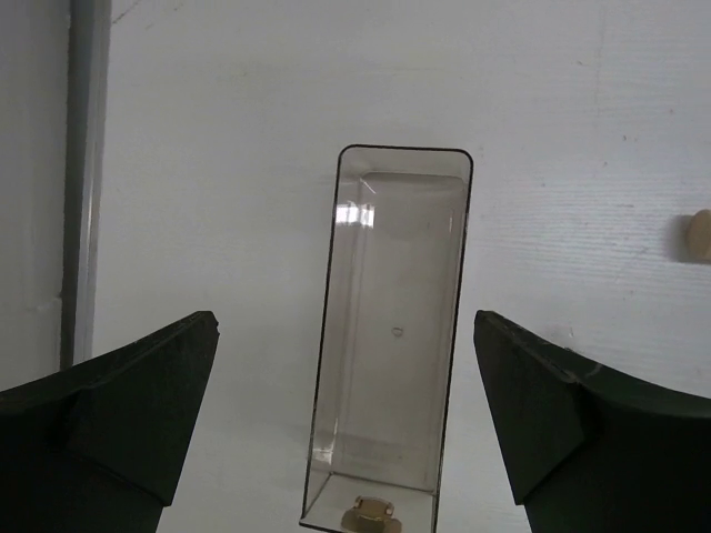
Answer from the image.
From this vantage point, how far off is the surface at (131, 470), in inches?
3.8
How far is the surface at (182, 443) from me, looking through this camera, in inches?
4.9
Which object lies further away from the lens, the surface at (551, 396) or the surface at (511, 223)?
surface at (511, 223)
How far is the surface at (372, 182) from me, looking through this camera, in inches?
12.2
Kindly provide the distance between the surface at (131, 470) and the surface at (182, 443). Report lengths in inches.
1.1
